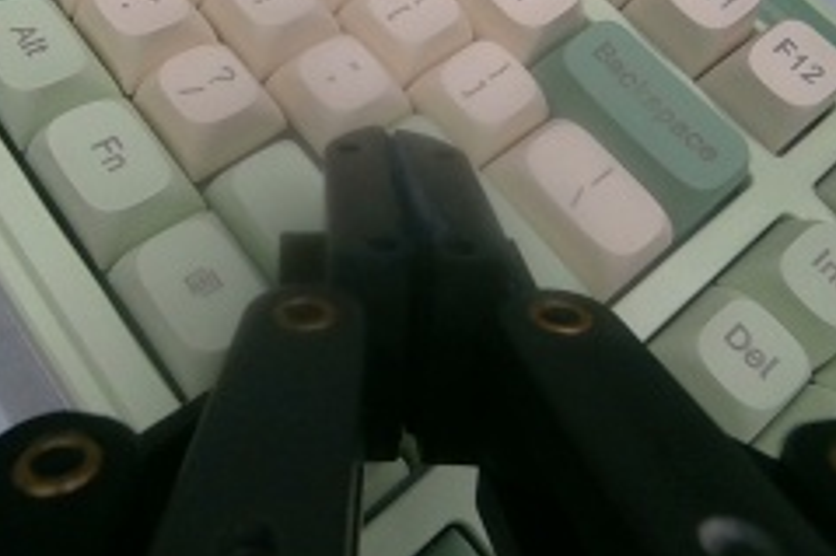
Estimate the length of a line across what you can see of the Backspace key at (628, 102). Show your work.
Real size ~ 3.5 cm
Opposite edges: (568, 39), (722, 202)
Apparent size = sqrt((722 - 568)**2 + (202 - 39)**2) = 224 px
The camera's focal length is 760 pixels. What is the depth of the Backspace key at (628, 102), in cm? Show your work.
Depth = focal length * real size / apparent size = 760 * 3.5 / 224 = 11.9 cm
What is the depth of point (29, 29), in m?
0.116
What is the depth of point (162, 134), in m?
0.114
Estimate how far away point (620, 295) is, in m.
0.115
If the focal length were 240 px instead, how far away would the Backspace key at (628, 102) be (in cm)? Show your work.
Depth = focal length * real size / apparent size = 240 * 3.5 / 224 = 3.8 cm
